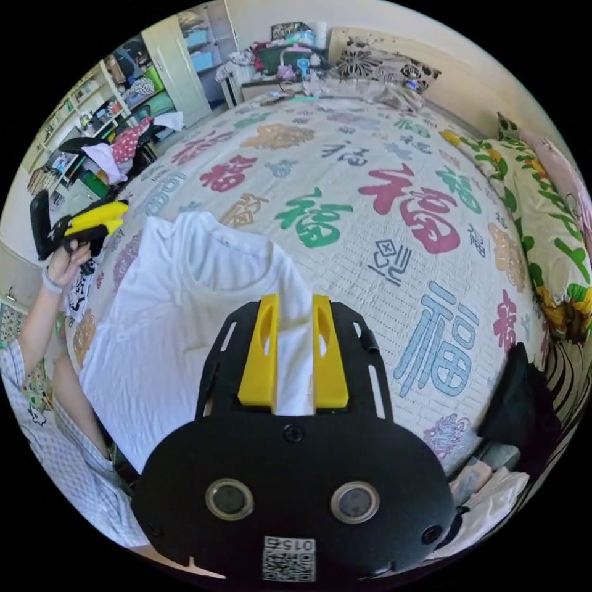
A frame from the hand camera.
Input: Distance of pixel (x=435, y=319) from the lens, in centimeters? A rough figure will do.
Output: 18 centimeters
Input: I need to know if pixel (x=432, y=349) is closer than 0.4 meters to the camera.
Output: Yes
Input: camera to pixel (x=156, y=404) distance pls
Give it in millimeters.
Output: 187 millimeters
